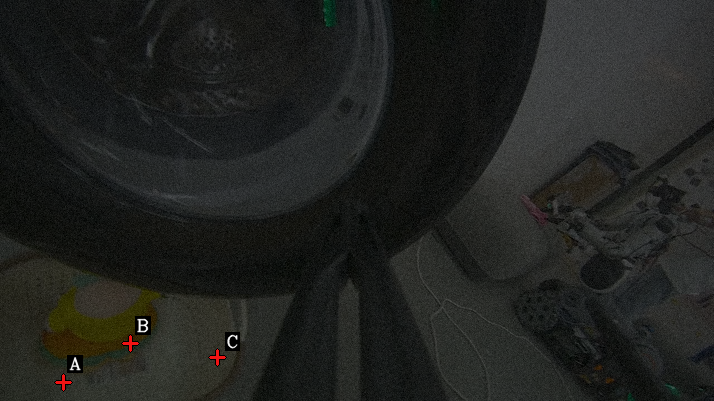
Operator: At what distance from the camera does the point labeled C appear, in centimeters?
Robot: 45.2 cm or so.
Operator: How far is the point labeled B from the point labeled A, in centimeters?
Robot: 9.7 cm or so.
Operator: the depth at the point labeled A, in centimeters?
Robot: Somewhere near 35.7 cm.
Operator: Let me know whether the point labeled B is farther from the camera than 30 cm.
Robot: Yes.
